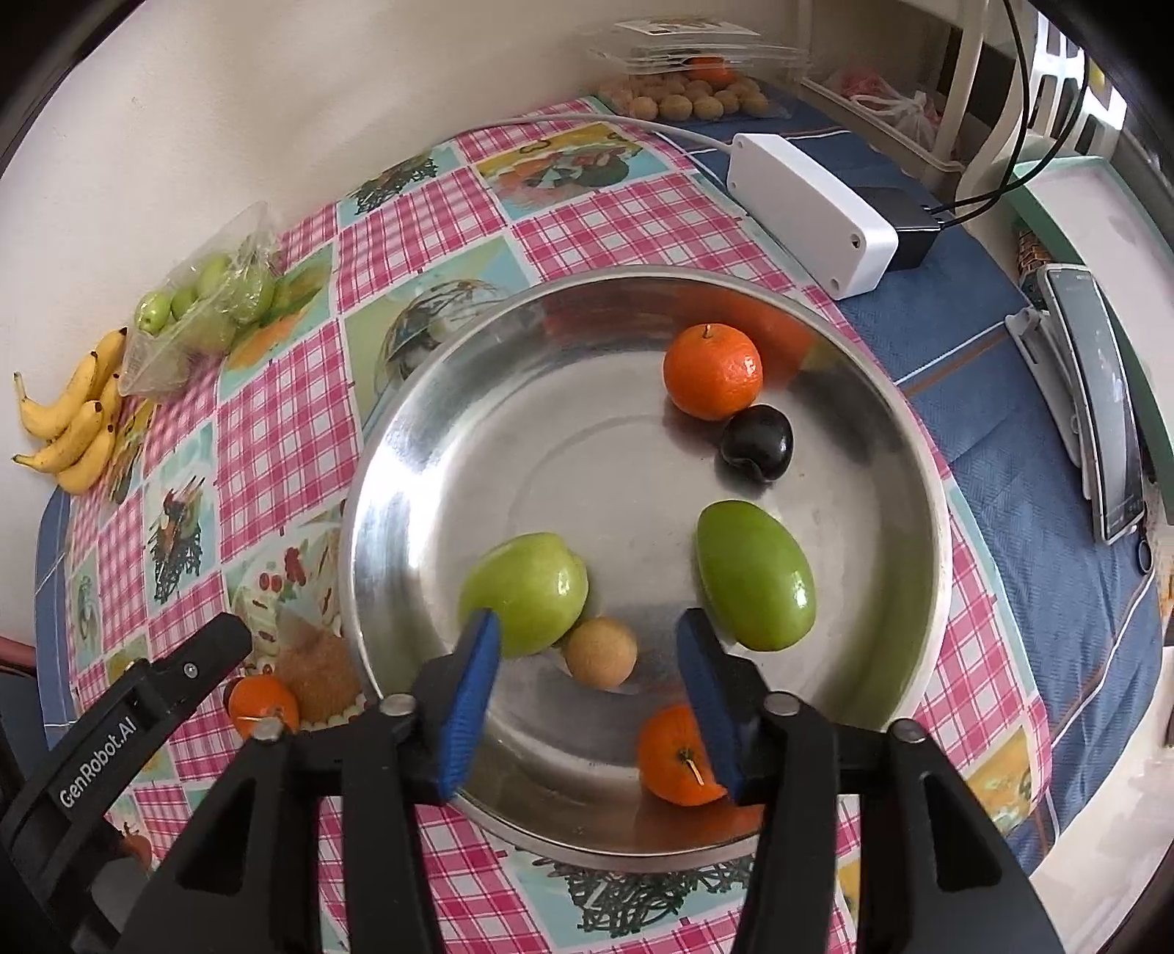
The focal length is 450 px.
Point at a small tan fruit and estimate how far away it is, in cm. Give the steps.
Position in the image: (601, 647)
Opposite edges: (575, 679), (626, 627)
Size in pixels = sqrt((626 - 575)^2 + (679 - 627)^2) = 73 px
Physical size ≈ 2.6 cm
Depth = focal length * physical size / size in pixels = 450 * 2.6 / 73 = 16.0 cm
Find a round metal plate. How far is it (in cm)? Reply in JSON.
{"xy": [544, 419], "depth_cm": 20.1}
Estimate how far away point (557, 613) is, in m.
0.147
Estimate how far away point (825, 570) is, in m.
0.164
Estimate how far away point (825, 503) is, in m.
0.171
